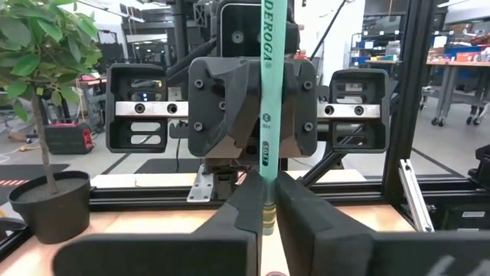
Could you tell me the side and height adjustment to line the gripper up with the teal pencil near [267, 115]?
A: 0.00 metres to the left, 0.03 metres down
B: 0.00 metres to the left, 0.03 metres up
B
